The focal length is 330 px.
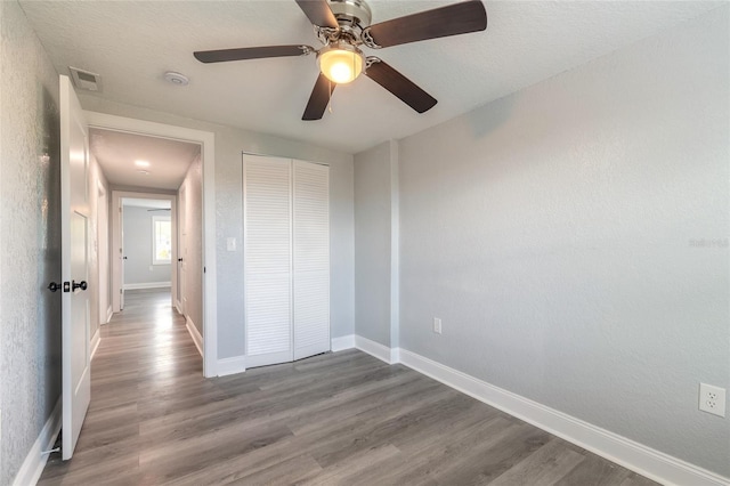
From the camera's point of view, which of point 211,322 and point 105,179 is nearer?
point 211,322

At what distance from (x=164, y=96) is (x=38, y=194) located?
41.0 inches

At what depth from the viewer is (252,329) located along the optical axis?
10.2ft

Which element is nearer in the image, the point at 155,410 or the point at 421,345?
the point at 155,410

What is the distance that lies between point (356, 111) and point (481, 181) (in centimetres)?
111

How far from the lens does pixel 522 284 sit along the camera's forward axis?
224 cm

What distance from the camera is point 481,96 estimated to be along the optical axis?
2.32 metres

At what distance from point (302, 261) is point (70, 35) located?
229 centimetres

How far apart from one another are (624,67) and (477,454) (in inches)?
89.0

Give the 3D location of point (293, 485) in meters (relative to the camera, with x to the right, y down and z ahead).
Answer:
(-0.34, 1.17, 1.59)

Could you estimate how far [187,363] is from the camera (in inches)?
126

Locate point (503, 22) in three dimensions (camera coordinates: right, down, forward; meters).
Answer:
(0.66, -1.05, 1.56)

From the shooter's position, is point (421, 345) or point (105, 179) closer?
point (421, 345)

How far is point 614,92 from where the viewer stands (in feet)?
5.92

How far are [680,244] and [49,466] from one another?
334cm

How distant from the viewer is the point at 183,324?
4.75 meters

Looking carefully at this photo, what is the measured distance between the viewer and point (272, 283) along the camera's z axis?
322cm

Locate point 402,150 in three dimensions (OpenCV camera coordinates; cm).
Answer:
(36, -91, 324)

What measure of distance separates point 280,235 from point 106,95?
1.67m

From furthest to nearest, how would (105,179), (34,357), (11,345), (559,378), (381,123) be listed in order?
(105,179)
(381,123)
(559,378)
(34,357)
(11,345)

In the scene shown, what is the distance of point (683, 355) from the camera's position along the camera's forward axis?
62.2 inches

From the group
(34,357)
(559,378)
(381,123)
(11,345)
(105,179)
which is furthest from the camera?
(105,179)

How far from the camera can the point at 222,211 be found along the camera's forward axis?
2959 mm
